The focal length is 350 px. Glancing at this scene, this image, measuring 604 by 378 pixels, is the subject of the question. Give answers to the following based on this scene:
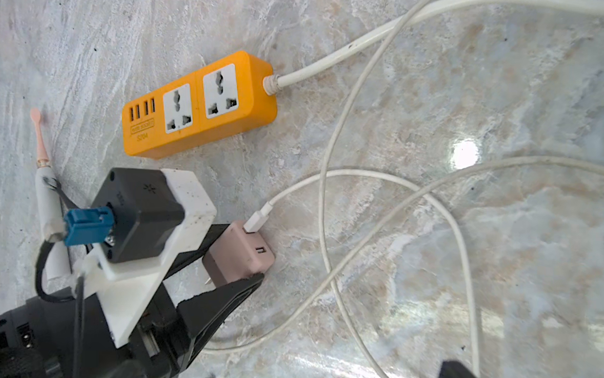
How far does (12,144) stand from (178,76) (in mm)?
368

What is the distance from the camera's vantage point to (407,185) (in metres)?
0.226

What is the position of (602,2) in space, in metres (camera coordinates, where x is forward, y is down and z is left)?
(0.167, -0.082, -0.142)

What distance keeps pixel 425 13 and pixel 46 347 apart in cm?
27.3

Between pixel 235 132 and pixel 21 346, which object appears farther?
pixel 235 132

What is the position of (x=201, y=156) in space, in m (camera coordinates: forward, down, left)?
(0.325, -0.029, 0.093)

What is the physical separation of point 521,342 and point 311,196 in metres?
0.152

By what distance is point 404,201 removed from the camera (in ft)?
0.755

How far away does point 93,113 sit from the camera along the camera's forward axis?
1.367ft

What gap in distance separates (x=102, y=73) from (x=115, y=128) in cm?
7.1

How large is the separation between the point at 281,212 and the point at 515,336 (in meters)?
0.168

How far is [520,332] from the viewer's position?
20.0cm

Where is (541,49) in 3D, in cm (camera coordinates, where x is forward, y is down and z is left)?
(19.6, -7.2, -13.2)

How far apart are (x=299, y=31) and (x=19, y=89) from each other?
487 millimetres

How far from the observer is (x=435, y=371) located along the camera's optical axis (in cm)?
22.2

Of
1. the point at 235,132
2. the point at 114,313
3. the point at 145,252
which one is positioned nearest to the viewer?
the point at 145,252

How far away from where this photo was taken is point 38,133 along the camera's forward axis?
472 millimetres

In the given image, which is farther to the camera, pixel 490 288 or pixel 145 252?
pixel 490 288

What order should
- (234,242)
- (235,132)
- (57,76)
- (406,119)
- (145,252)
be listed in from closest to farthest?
(145,252), (406,119), (234,242), (235,132), (57,76)

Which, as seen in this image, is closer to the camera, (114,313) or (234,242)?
(114,313)

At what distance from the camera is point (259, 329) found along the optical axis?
28.9 cm

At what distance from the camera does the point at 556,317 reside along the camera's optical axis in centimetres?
19.2

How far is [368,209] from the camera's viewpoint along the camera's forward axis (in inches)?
9.64
